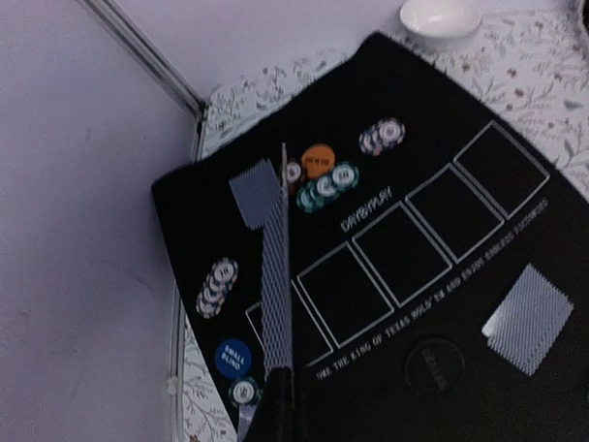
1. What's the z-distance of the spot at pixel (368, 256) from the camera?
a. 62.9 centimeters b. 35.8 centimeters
b. 35.8 centimeters
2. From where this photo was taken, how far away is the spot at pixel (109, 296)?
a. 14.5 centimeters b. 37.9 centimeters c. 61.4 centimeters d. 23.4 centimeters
b. 37.9 centimeters
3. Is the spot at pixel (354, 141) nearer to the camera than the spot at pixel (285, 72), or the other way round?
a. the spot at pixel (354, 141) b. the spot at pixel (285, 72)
a. the spot at pixel (354, 141)
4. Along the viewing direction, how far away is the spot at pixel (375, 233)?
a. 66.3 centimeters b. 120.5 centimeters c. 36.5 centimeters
c. 36.5 centimeters
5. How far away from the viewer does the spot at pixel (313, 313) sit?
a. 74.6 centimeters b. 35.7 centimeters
b. 35.7 centimeters
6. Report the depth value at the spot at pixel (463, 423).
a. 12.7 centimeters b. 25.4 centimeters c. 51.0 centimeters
b. 25.4 centimeters
